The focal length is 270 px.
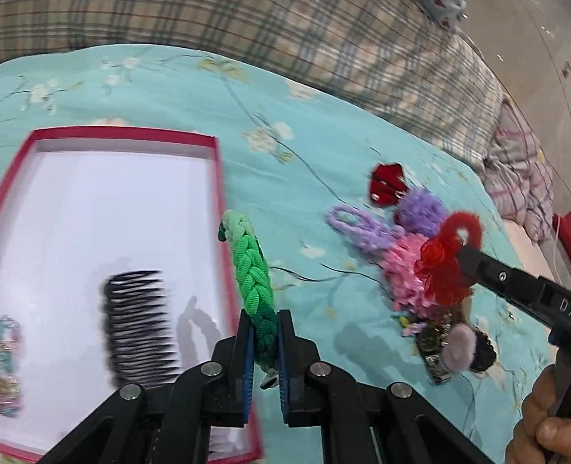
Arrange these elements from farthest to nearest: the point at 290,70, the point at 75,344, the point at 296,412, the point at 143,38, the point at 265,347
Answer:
1. the point at 290,70
2. the point at 143,38
3. the point at 75,344
4. the point at 265,347
5. the point at 296,412

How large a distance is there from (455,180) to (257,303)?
57.4cm

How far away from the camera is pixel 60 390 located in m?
0.10

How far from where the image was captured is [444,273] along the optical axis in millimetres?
164

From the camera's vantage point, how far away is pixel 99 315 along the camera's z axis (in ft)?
0.48

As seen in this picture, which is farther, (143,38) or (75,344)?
(143,38)

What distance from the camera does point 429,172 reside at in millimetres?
452

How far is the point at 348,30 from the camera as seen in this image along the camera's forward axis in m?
0.38

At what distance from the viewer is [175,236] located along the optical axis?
210 millimetres

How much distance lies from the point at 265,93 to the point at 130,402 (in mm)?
399

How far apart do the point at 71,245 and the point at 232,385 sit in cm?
18.4

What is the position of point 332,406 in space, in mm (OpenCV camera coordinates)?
(14, 47, 61)

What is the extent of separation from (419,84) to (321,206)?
45.0 cm

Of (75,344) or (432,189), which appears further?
(432,189)

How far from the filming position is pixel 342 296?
25.2 cm

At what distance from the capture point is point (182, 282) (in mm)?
191

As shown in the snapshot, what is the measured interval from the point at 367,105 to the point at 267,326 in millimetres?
527

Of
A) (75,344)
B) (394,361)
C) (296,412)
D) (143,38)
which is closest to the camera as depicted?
(296,412)

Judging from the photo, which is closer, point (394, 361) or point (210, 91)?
point (394, 361)

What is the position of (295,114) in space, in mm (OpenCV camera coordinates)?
(17, -177, 373)

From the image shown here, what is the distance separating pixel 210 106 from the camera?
30.7 cm

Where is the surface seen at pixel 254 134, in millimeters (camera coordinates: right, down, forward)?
(-39, -126, 326)

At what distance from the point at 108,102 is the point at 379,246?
36.2cm
